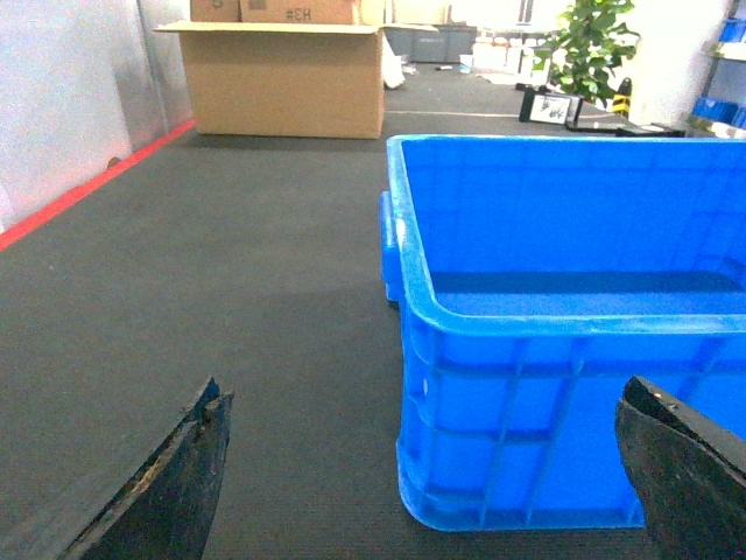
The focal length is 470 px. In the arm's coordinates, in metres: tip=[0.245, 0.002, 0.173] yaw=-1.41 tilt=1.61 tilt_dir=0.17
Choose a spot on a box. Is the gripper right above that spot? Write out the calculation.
Box: pixel (548, 443)
Going straight down, the gripper lands: below the picture
Gap right in the picture ≈ 0.080 m
Gap up in the picture ≈ 0.107 m
Picture right, in the arm's axes = (cos(yaw), sin(yaw)) = (cos(-1.41), sin(-1.41)) = (0.160, -0.987)
Picture up, in the arm's axes = (-sin(yaw), cos(yaw)) = (0.987, 0.160)
Move = gap right * picture right + gap up * picture up = 0.080 * (0.160, -0.987) + 0.107 * (0.987, 0.160) = (0.118, -0.062) m
Target = tip + move = (0.245, 0.002) + (0.118, -0.062) = (0.363, -0.060) m
Distance to move = sqrt(0.118^2 + (-0.062)^2) = 0.133 m
Lined up (within 0.02 m)? 0.133 >= 0.02, so no
